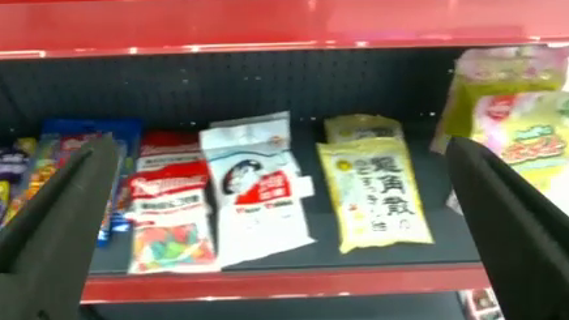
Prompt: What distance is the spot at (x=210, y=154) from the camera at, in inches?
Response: Approximately 26.0 inches.

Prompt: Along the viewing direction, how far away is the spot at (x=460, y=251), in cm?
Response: Approximately 64.1 centimeters.

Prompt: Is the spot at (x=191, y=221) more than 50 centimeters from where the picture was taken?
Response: Yes.

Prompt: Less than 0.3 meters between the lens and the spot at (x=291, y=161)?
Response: No.

